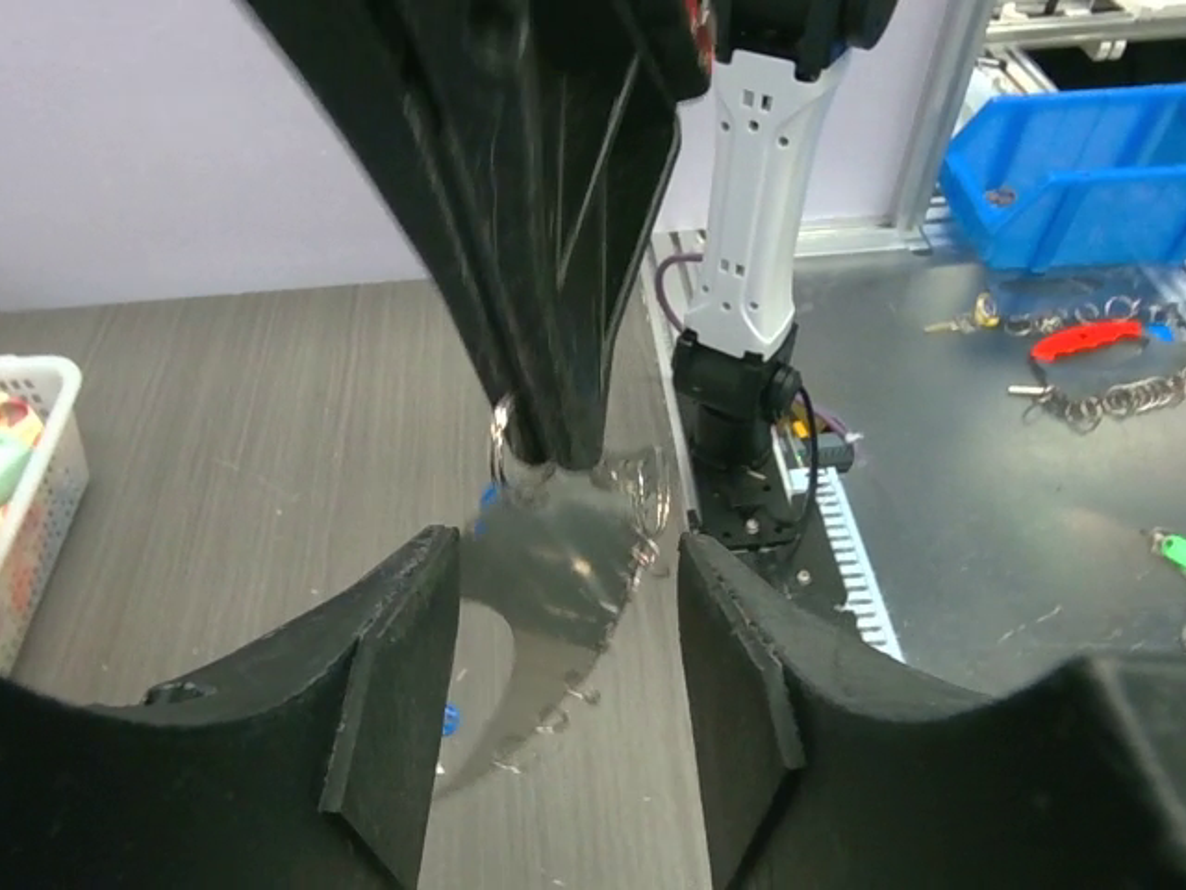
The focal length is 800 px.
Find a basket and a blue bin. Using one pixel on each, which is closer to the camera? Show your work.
Basket: at (39, 379), depth ≈ 62.9 cm
Blue bin: at (1094, 177), depth ≈ 71.8 cm
Compare the depths: 62.9 < 71.8
Answer: basket
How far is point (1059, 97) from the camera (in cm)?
80.9
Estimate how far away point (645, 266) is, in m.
0.841
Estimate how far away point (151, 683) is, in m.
0.565
